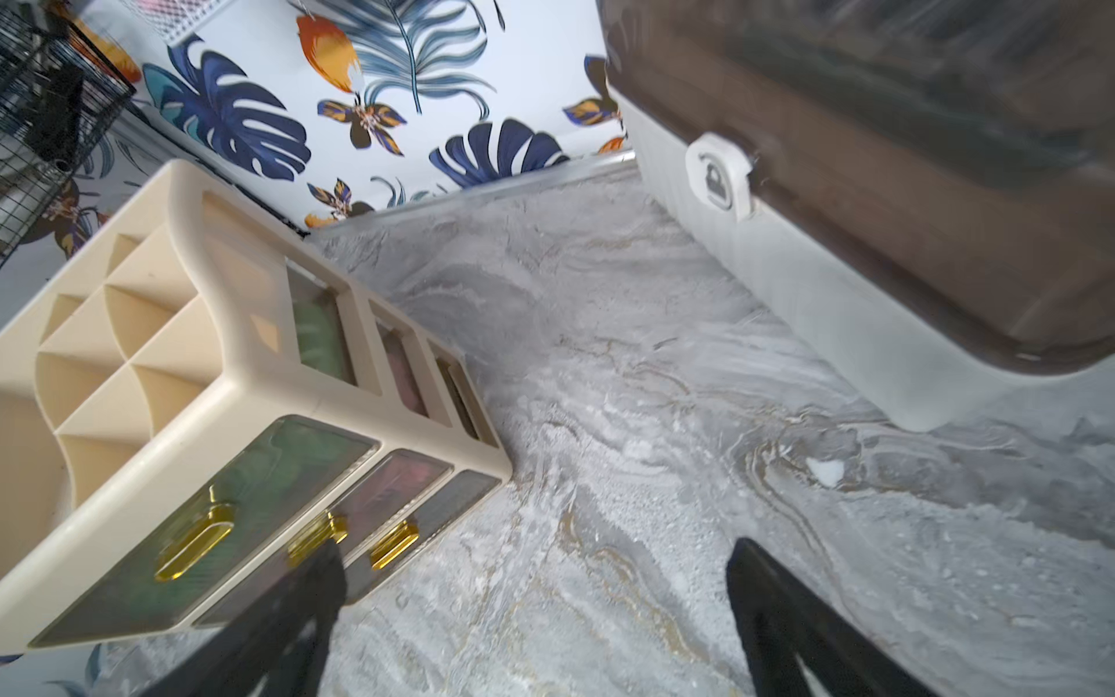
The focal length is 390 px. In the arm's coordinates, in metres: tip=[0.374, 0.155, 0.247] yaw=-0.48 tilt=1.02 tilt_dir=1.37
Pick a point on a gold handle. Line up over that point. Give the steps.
Gold handle: at (400, 538)
Spot straight below the gripper: (674, 569)
Gap right in the image ≈ -0.205 m
Gap up in the image ≈ 0.019 m
Image right, in the arm's axes = (cos(yaw), sin(yaw)) = (cos(-0.48), sin(-0.48)) = (0.887, -0.462)
Image up, in the arm's axes = (-sin(yaw), cos(yaw)) = (0.462, 0.887)
Move = gap right · image right + gap up · image up = -0.205 · (0.887, -0.462) + 0.019 · (0.462, 0.887) = (-0.173, 0.112) m
Target = tip + move = (0.374, 0.155) + (-0.173, 0.112) = (0.201, 0.267) m
Distance to move = √((-0.173)² + 0.112²) = 0.206 m
Lined up already (within 0.02 m)? 0.206 ≥ 0.02, so no
